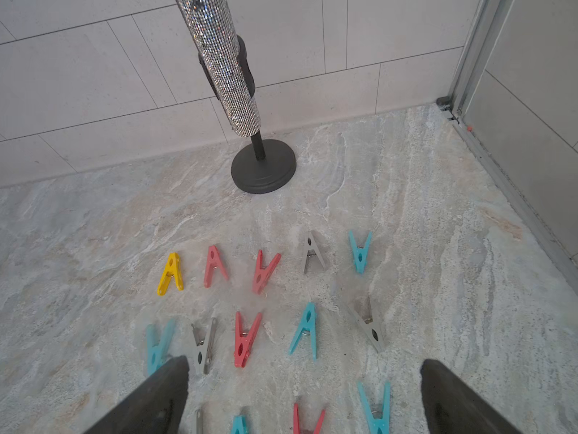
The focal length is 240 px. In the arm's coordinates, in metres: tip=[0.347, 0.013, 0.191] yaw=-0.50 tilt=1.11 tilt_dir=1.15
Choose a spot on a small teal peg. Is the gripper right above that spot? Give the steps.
Small teal peg: pixel (307, 324)
Spot straight below the gripper: (331, 403)
Gap right in the picture ≈ -0.021 m
Gap up in the picture ≈ 0.066 m
Picture right, in the arm's axes = (cos(yaw), sin(yaw)) = (cos(-0.50), sin(-0.50)) = (0.878, -0.479)
Picture up, in the arm's axes = (-sin(yaw), cos(yaw)) = (0.479, 0.878)
Move = gap right · picture right + gap up · picture up = -0.021 · (0.878, -0.479) + 0.066 · (0.479, 0.878) = (0.013, 0.068) m
New position = tip + move = (0.347, 0.013) + (0.013, 0.068) = (0.360, 0.081) m
Length of the move = √(0.013² + 0.068²) = 0.069 m
Lined up (within 0.02 m)? 0.069 ≥ 0.02, so no
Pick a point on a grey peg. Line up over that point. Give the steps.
Grey peg: pixel (372, 330)
Spot straight below the gripper: (331, 403)
Gap right in the picture ≈ 0.048 m
Gap up in the picture ≈ 0.060 m
Picture right, in the arm's axes = (cos(yaw), sin(yaw)) = (cos(-0.50), sin(-0.50)) = (0.878, -0.479)
Picture up, in the arm's axes = (-sin(yaw), cos(yaw)) = (0.479, 0.878)
Move = gap right · picture right + gap up · picture up = 0.048 · (0.878, -0.479) + 0.060 · (0.479, 0.878) = (0.071, 0.030) m
New position = tip + move = (0.347, 0.013) + (0.071, 0.030) = (0.418, 0.043) m
Length of the move = √(0.071² + 0.030²) = 0.077 m
Lined up before the move (within 0.02 m)? 0.077 ≥ 0.02, so no
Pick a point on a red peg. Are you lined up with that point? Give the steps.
Red peg: pixel (213, 264)
Spot straight below the gripper: (331, 403)
Gap right in the picture ≈ -0.148 m
Gap up in the picture ≈ 0.144 m
Picture right, in the arm's axes = (cos(yaw), sin(yaw)) = (cos(-0.50), sin(-0.50)) = (0.878, -0.479)
Picture up, in the arm's axes = (-sin(yaw), cos(yaw)) = (0.479, 0.878)
Move = gap right · picture right + gap up · picture up = -0.148 · (0.878, -0.479) + 0.144 · (0.479, 0.878) = (-0.061, 0.197) m
New position = tip + move = (0.347, 0.013) + (-0.061, 0.197) = (0.286, 0.210) m
Length of the move = √((-0.061)² + 0.197²) = 0.206 m
Lined up (within 0.02 m)? 0.206 ≥ 0.02, so no
